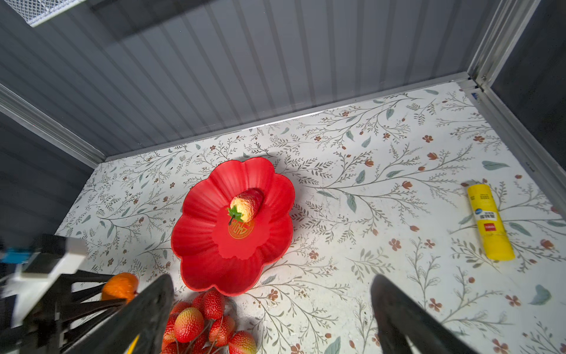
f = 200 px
What is the fingertip distance to the small yellow tube seen at (498, 247) in mm? No need to be exact. Number only.
=> 334
I'm the arm. In my wrist camera, how far is the larger orange fruit above or below where I'm pointing in mm? No need to be exact.
=> down by 197
Approach-axis distance from fingertips to the larger orange fruit, please. Use mm. No need to be exact. Number only.
=> 137
